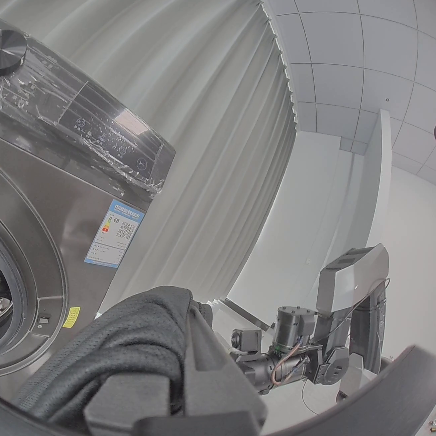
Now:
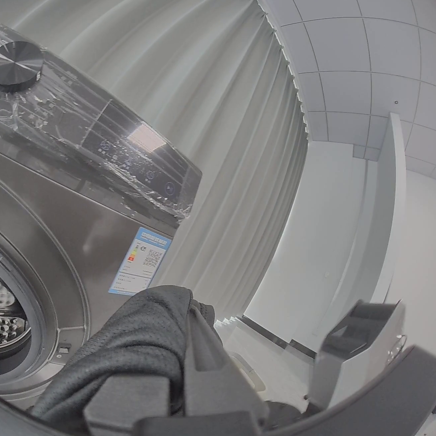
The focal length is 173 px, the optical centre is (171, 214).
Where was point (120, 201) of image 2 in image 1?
[95, 175]
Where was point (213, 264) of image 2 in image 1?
[196, 247]
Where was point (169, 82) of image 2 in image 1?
[154, 65]
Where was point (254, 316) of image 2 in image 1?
[237, 299]
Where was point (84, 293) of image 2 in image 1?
[62, 262]
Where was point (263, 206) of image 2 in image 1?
[247, 192]
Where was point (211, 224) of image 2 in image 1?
[193, 208]
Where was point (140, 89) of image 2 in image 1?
[125, 71]
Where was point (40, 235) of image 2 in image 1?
[20, 206]
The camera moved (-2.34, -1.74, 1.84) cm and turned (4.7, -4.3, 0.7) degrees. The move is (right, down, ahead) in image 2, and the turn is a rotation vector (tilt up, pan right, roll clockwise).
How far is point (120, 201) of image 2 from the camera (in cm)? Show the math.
Same point in image 1: (95, 175)
Lens distortion: too large to triangulate
Estimated depth ≈ 21.1 cm
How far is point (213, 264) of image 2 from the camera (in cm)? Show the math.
Same point in image 1: (196, 247)
Lens distortion: small
With the camera's turn undone = (196, 247) rotated by (-4.7, 4.3, -0.7) degrees = (211, 262)
Disparity in x = 211 - 213 = -2 px, too small to triangulate
Estimated depth ≈ 122.6 cm
